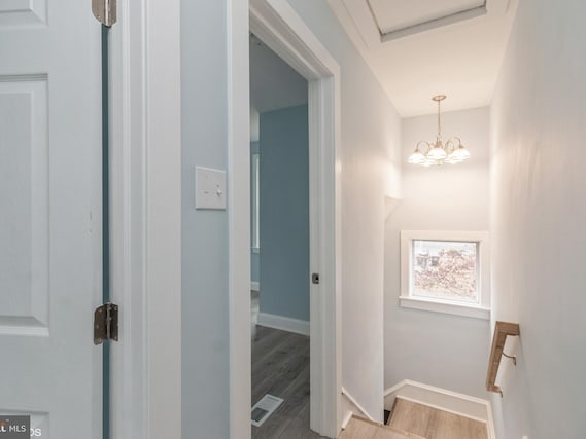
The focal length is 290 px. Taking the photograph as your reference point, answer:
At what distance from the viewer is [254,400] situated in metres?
1.96

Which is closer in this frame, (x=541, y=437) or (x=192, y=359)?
(x=192, y=359)

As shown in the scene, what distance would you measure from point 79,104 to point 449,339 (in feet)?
13.5

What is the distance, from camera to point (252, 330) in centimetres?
331

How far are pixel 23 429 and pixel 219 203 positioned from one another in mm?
704

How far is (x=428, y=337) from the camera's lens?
3638 millimetres

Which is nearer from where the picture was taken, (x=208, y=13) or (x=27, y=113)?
(x=27, y=113)

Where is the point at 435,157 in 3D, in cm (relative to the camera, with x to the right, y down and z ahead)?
(150, -65, 308)

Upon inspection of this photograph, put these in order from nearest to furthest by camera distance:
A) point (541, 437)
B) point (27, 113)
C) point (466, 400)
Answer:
point (27, 113), point (541, 437), point (466, 400)

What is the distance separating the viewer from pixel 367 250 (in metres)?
2.45

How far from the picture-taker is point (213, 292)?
0.89 m

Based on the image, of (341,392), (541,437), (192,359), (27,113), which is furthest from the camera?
(341,392)

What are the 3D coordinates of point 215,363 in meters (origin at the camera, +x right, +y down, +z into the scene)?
(-0.24, 0.44, 0.89)

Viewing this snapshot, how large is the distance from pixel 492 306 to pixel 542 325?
226cm

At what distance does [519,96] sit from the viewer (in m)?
1.64

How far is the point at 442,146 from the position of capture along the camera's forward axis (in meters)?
3.54

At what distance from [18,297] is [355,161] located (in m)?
1.93

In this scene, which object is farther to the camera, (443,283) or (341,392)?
(443,283)

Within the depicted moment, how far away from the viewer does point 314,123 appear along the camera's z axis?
1.70 meters

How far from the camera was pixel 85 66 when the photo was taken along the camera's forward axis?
0.65 m

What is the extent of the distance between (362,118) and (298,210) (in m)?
1.38

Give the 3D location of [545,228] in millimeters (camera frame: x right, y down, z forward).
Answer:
(975, 36, 1135)

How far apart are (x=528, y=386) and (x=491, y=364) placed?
1.17 feet
